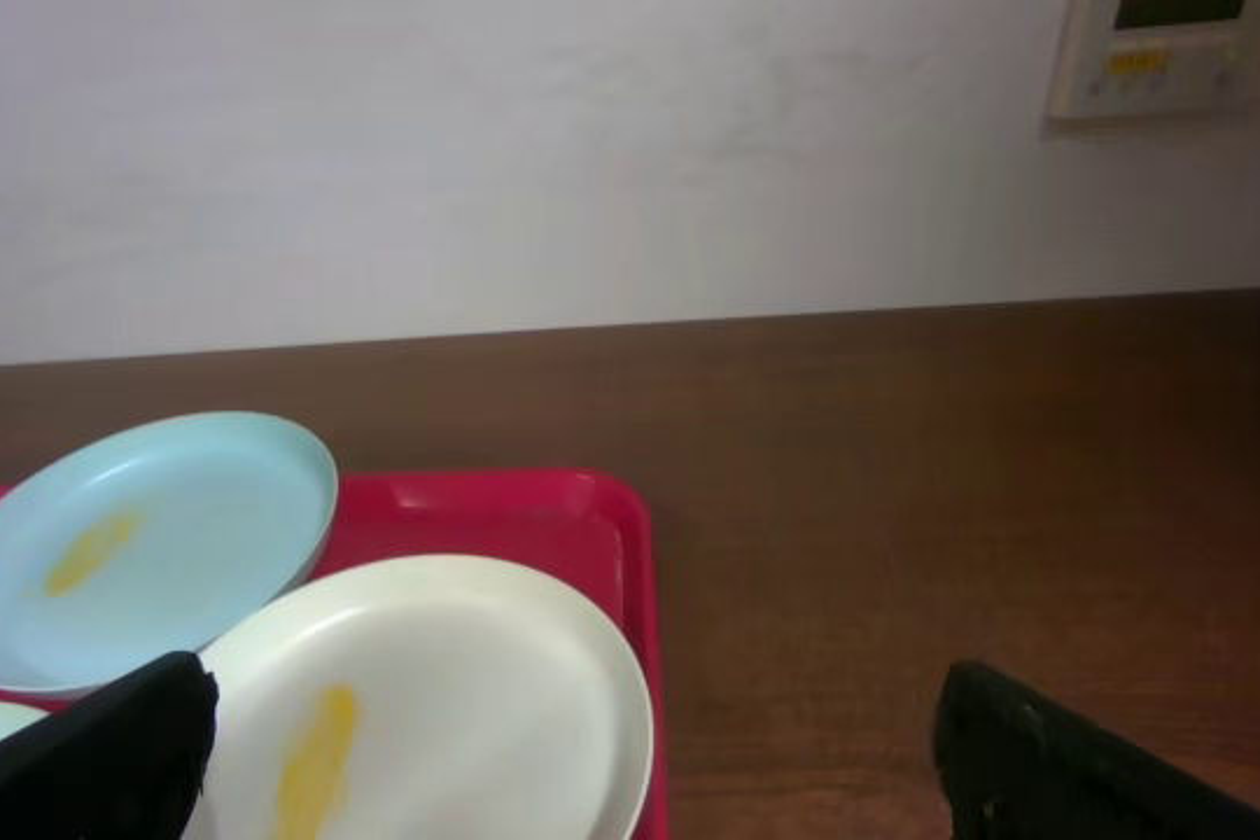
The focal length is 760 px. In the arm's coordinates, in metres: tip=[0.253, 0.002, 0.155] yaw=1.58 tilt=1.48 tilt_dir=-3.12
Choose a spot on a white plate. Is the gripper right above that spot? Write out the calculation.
White plate: at (432, 691)
Spot straight below the gripper: below the image
Gap right in the image ≈ -0.070 m
Gap up in the image ≈ 0.144 m
Image right, in the arm's axes = (cos(yaw), sin(yaw)) = (cos(1.58), sin(1.58)) = (-0.009, 1.000)
Image up, in the arm's axes = (-sin(yaw), cos(yaw)) = (-1.000, -0.009)
Move = gap right × image right + gap up × image up = -0.070 × (-0.009, 1.000) + 0.144 × (-1.000, -0.009) = (-0.143, -0.071) m
Target = tip + move = (0.253, 0.002) + (-0.143, -0.071) = (0.110, -0.069) m
Length of the move = √((-0.143)² + (-0.071)²) = 0.160 m
Lined up (within 0.02 m)? 0.160 ≥ 0.02, so no
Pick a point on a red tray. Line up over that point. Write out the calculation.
Red tray: at (558, 521)
Spot straight below the gripper: below the image
Gap right in the image ≈ -0.022 m
Gap up in the image ≈ 0.254 m
Image right, in the arm's axes = (cos(yaw), sin(yaw)) = (cos(1.58), sin(1.58)) = (-0.009, 1.000)
Image up, in the arm's axes = (-sin(yaw), cos(yaw)) = (-1.000, -0.009)
Move = gap right × image right + gap up × image up = -0.022 × (-0.009, 1.000) + 0.254 × (-1.000, -0.009) = (-0.254, -0.024) m
Target = tip + move = (0.253, 0.002) + (-0.254, -0.024) = (-0.001, -0.022) m
Length of the move = √((-0.254)² + (-0.024)²) = 0.255 m
Lined up before moving (within 0.02 m)? 0.255 ≥ 0.02, so no
